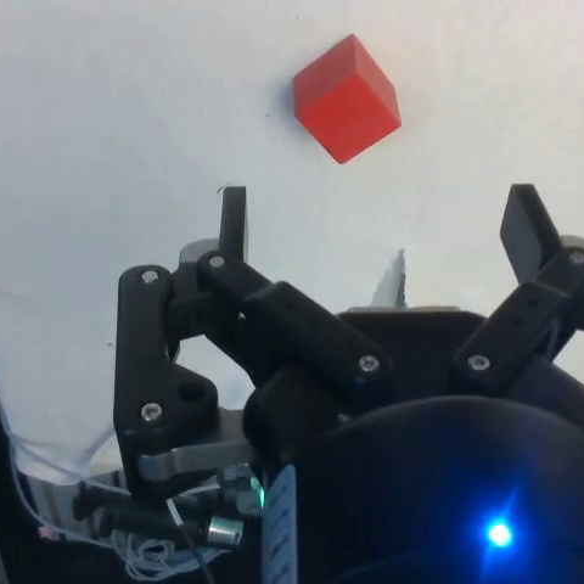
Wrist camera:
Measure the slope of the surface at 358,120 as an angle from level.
2°
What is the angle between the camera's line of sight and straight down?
43°
